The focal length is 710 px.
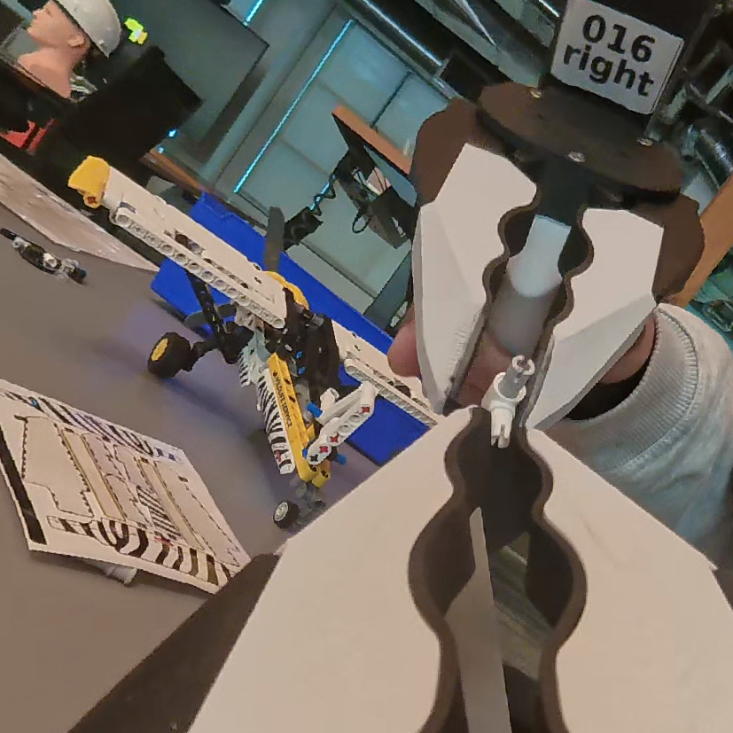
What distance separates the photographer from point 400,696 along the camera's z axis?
7.2cm

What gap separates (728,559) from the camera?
36.2 cm

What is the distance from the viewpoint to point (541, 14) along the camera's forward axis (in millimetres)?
4705

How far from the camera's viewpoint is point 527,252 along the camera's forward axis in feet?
0.79

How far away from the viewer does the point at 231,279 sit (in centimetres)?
46.8

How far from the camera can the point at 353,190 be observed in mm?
2247

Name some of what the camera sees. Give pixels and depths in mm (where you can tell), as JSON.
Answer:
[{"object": "partly built yellow-and-white crane model", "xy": [261, 326]}, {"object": "sticker sheet", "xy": [105, 492], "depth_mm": 310}, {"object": "grey sleeve", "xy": [676, 409], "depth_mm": 333}]

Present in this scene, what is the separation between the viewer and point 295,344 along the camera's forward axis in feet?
1.54

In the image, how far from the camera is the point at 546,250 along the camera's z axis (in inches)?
9.42
